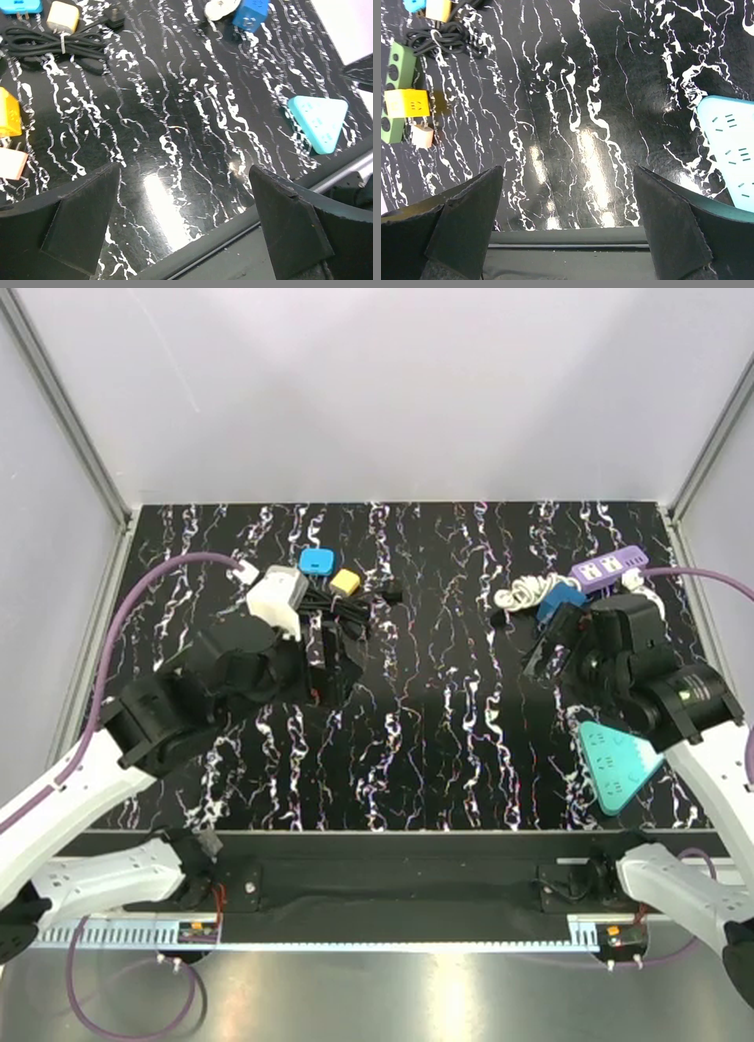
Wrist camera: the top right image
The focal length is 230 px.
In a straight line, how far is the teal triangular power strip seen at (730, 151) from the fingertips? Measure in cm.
22.4cm.

